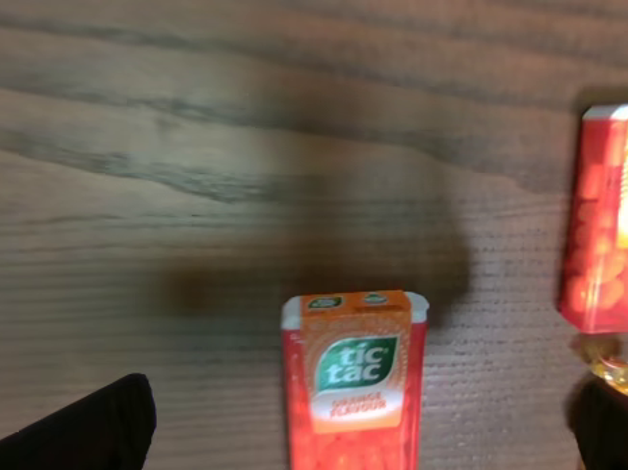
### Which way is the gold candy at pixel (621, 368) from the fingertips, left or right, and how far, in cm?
Right 8 centimeters.

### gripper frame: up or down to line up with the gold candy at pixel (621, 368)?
Down.

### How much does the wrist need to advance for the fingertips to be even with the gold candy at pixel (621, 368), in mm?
42 millimeters.

